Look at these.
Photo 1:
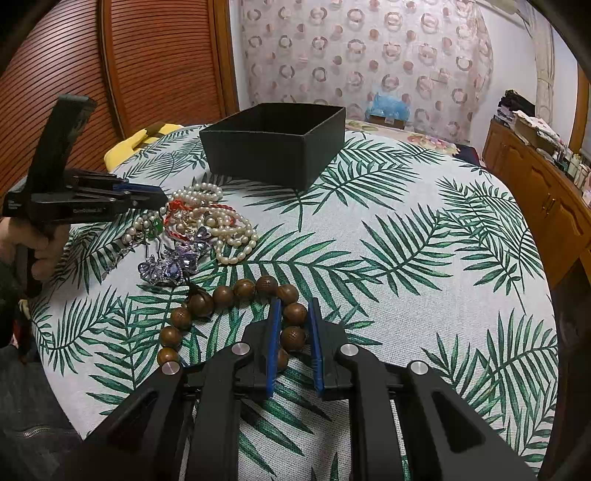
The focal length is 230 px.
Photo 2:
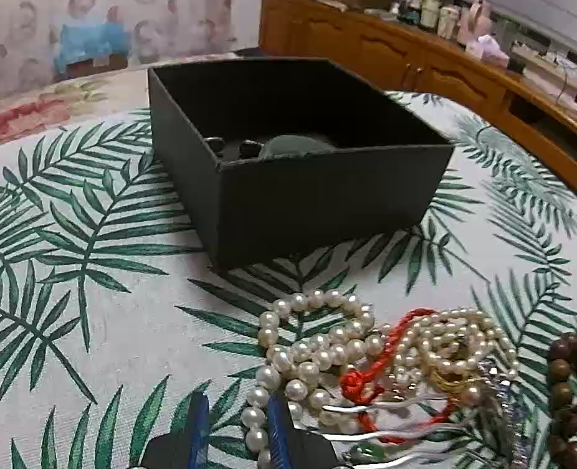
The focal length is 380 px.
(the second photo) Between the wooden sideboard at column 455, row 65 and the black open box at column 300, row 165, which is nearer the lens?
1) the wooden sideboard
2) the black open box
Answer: 2) the black open box
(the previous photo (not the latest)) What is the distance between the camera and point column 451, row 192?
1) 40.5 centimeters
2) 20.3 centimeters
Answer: 2) 20.3 centimeters
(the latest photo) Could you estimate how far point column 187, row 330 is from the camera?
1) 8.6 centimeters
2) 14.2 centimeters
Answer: 2) 14.2 centimeters
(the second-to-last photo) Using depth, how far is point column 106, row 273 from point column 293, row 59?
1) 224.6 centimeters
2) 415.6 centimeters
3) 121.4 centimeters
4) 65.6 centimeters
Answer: 1) 224.6 centimeters
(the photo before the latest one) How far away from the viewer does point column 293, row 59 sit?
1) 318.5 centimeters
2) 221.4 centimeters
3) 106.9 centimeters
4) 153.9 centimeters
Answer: 4) 153.9 centimeters
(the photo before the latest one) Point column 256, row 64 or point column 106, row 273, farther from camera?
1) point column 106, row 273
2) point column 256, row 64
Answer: 2) point column 256, row 64
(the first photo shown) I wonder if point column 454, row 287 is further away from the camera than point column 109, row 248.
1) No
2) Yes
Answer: 1) No
